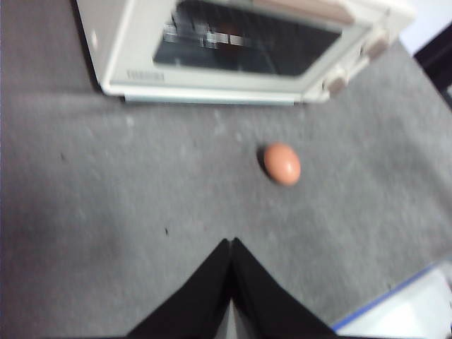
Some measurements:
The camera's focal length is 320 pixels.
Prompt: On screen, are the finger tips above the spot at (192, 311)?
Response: Yes.

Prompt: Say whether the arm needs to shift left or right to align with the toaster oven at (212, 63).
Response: From the hand's current position, the toaster oven at (212, 63) is to the left.

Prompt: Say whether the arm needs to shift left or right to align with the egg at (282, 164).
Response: From the hand's current position, the egg at (282, 164) is to the right.

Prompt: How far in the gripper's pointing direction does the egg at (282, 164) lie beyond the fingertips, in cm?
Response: The along-axis distance from the fingertips to the egg at (282, 164) works out to 29.4 cm.

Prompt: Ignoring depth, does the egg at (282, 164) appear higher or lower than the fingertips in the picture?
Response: The egg at (282, 164) is higher in the picture.

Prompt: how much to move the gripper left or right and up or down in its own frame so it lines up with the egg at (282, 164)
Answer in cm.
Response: In the tool frame, pointing the fingers straight at the egg at (282, 164) calls for a shift of 6.7 cm to the right and 7.0 cm down.

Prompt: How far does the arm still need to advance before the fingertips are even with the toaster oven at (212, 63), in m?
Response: In the gripper's forward direction, the gap from the tips to the toaster oven at (212, 63) measures 0.276 m.

